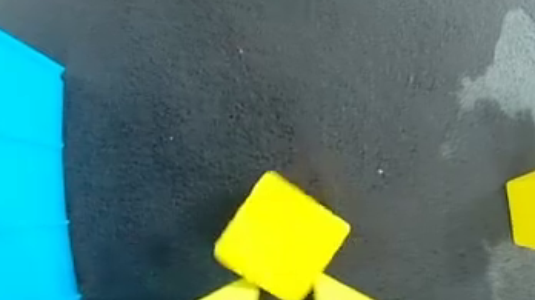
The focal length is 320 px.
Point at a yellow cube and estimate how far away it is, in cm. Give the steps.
Location: (283, 234)
Endpoints: (237, 210), (323, 271)
Apparent size = sqrt((323 - 237)**2 + (271 - 210)**2) = 105 px
Real size ~ 3.5 cm
Depth = focal length * real size / apparent size = 320 * 3.5 / 105 = 10.7 cm
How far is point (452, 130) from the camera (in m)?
0.123
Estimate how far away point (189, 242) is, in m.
0.120
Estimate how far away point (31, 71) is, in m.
0.101
